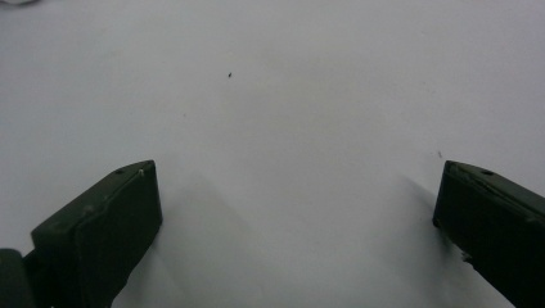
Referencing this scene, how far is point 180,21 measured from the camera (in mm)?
140

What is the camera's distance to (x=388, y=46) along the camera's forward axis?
131mm

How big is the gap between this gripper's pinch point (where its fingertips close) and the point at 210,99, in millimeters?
46

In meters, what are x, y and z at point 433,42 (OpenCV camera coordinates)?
(0.077, -0.053, 0.132)

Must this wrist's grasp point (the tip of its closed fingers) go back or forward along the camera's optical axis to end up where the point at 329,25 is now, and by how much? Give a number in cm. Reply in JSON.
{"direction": "forward", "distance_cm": 2.6}

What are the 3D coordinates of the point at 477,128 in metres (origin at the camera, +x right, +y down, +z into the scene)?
(0.082, -0.010, 0.111)

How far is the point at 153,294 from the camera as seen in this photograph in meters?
0.09

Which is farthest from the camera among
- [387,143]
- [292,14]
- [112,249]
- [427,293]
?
[292,14]

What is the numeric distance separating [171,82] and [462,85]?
0.416ft

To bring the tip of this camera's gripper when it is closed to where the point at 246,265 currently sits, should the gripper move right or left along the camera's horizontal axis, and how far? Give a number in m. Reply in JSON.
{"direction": "left", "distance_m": 0.017}

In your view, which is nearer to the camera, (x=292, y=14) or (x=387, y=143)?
(x=387, y=143)

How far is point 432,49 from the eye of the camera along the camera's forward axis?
13.1 cm

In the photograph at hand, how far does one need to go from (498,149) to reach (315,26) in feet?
0.31

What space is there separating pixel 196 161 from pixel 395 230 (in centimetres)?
7.5

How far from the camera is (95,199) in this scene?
60 millimetres

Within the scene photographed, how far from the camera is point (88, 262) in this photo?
0.05m

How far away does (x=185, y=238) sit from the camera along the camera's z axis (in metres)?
0.09

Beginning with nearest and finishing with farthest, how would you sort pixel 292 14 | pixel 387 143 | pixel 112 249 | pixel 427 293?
pixel 112 249 < pixel 427 293 < pixel 387 143 < pixel 292 14

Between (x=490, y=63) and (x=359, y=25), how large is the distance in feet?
0.20

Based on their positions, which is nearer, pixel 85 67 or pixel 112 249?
pixel 112 249

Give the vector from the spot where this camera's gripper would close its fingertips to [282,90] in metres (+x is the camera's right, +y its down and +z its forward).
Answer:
(-0.005, -0.034, 0.008)

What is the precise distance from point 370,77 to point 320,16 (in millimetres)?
45

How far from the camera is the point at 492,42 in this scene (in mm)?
132

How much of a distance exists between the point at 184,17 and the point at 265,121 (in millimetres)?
76

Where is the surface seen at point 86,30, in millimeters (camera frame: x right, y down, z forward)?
(-92, -61, 138)

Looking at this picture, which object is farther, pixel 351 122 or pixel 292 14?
pixel 292 14

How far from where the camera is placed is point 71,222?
52 millimetres
